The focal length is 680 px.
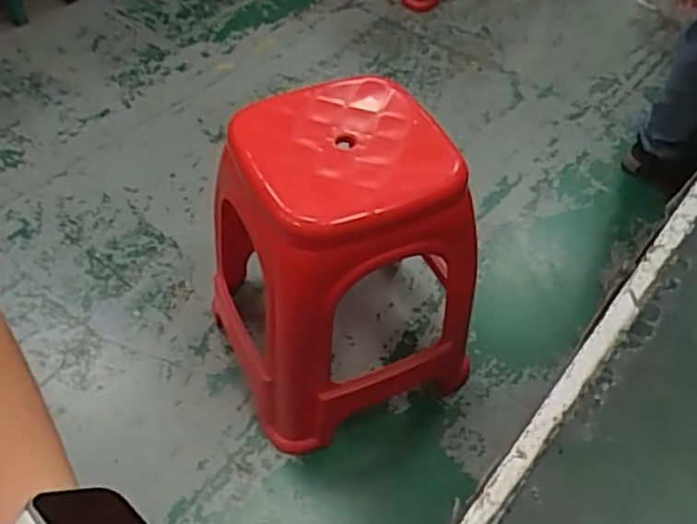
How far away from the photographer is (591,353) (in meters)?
0.319

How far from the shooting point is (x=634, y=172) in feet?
5.052

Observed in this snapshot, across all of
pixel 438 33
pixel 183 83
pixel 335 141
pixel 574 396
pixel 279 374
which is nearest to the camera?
pixel 574 396

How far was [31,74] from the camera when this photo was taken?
1.526 metres

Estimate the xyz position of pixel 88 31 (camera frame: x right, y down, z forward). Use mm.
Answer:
(-615, -545, 1620)

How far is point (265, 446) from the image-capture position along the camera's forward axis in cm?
107.7

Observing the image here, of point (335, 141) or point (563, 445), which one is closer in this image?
point (563, 445)

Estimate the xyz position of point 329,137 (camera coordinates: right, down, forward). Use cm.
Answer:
(-2.5, -16.2, 89.1)

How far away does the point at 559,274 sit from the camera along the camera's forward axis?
1381 mm

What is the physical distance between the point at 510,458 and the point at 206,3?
1.638 meters

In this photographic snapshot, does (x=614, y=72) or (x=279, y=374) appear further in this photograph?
(x=614, y=72)

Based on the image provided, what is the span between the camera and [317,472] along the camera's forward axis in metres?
1.080

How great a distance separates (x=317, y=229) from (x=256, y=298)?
497 millimetres

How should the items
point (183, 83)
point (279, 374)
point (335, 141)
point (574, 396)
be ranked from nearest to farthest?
point (574, 396)
point (335, 141)
point (279, 374)
point (183, 83)

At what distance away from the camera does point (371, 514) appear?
3.468 ft

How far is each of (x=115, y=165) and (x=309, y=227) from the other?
748mm

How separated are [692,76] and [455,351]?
2.549 feet

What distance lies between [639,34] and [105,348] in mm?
1722

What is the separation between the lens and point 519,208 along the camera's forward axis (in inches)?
57.23

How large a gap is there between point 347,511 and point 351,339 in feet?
0.976

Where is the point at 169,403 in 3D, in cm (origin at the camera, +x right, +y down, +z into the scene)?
(-29.3, 23.1, 111.9)

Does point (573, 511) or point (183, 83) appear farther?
point (183, 83)

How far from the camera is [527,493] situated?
273mm
